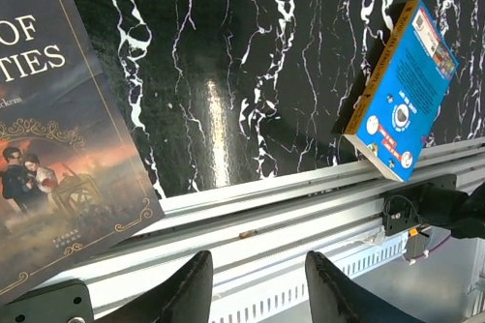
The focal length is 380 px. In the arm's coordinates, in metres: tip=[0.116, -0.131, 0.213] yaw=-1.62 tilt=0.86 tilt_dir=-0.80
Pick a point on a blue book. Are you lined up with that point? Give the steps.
Blue book: pixel (396, 110)
Going straight down, the gripper lands at: (116, 177)
Gap right in the image ≈ 0.360 m
Gap up in the image ≈ 0.047 m
Image right, in the arm's axes = (cos(yaw), sin(yaw)) = (cos(-1.62), sin(-1.62)) = (-0.049, -0.999)
Image up, in the arm's axes = (-sin(yaw), cos(yaw)) = (0.999, -0.049)
Move = gap right × image right + gap up × image up = 0.360 × (-0.049, -0.999) + 0.047 × (0.999, -0.049) = (0.029, -0.362) m
Target = tip + move = (0.116, -0.131) + (0.029, -0.362) = (0.145, -0.493) m
Length of the move = √(0.029² + (-0.362)²) = 0.363 m
Lined up (within 0.02 m)? 0.363 ≥ 0.02, so no
